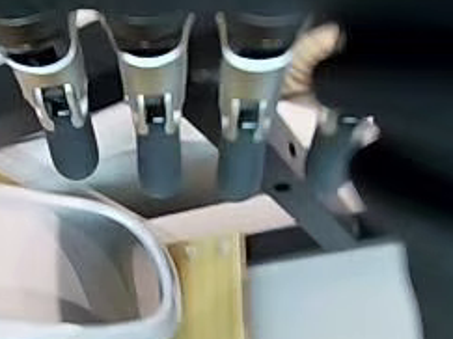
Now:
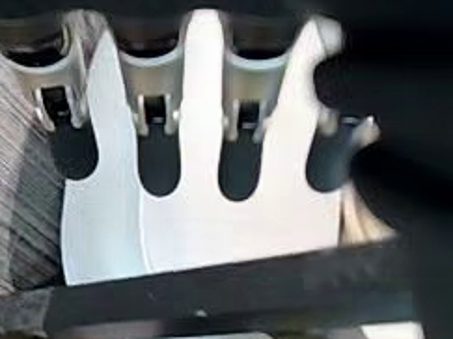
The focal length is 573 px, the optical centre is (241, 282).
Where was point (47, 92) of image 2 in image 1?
on the gripper
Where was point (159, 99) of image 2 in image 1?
on the gripper
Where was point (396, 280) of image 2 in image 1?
hidden
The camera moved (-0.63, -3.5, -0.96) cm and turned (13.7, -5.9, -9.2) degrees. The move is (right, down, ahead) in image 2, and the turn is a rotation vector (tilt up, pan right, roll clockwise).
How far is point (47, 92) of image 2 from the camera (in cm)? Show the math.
Same point in image 1: it moves with the camera, so can't triangulate
Depth ≈ 13.4 cm
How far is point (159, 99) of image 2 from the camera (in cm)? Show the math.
Same point in image 1: it moves with the camera, so can't triangulate
Depth ≈ 15.5 cm
